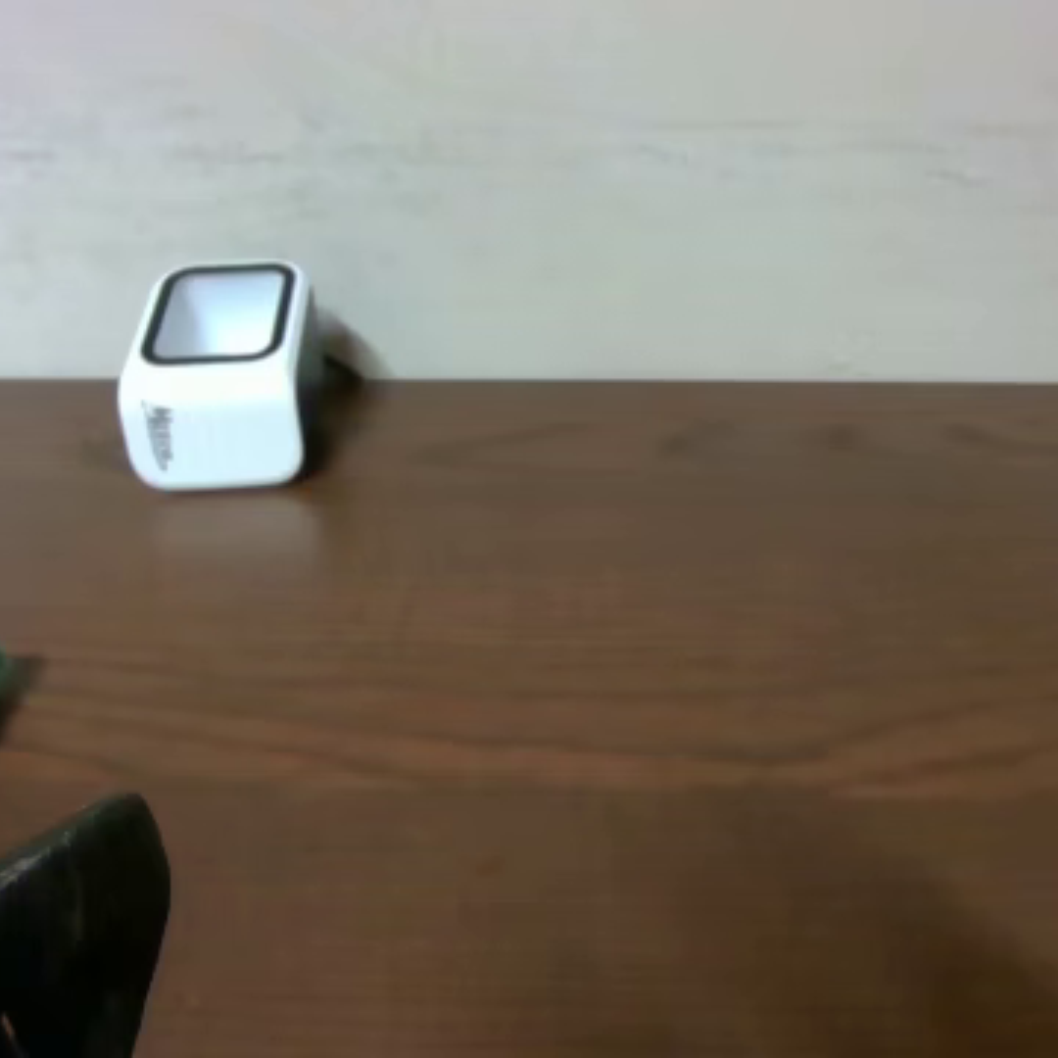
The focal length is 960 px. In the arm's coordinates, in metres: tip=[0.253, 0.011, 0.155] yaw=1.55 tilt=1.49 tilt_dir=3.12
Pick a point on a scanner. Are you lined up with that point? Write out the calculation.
Scanner: at (221, 374)
Going straight down, the gripper lands: below the image
Gap right in the image ≈ -0.206 m
Gap up in the image ≈ 0.379 m
Image right, in the arm's axes = (cos(yaw), sin(yaw)) = (cos(1.55), sin(1.55)) = (0.021, 1.000)
Image up, in the arm's axes = (-sin(yaw), cos(yaw)) = (-1.000, 0.021)
Move = gap right · image right + gap up · image up = -0.206 · (0.021, 1.000) + 0.379 · (-1.000, 0.021) = (-0.383, -0.198) m
Target = tip + move = (0.253, 0.011) + (-0.383, -0.198) = (-0.130, -0.187) m
Length of the move = √((-0.383)² + (-0.198)²) = 0.431 m
Lined up (within 0.02 m)? 0.431 ≥ 0.02, so no
